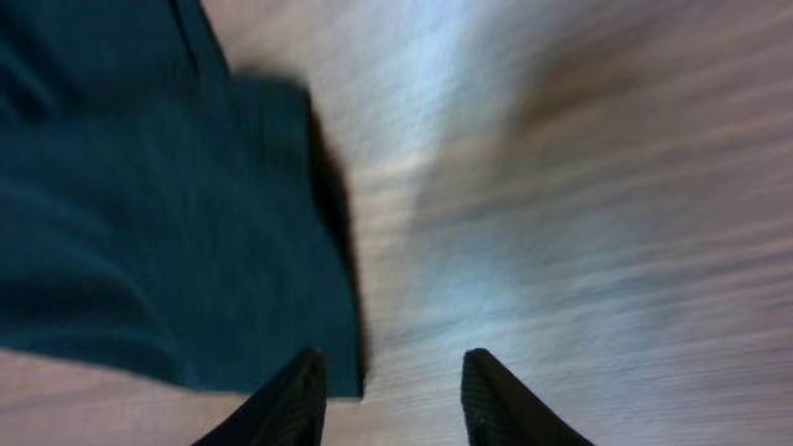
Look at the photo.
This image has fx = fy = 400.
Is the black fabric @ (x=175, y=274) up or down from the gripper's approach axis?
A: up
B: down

B

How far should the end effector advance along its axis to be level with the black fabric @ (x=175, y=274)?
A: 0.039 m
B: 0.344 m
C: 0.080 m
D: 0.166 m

C

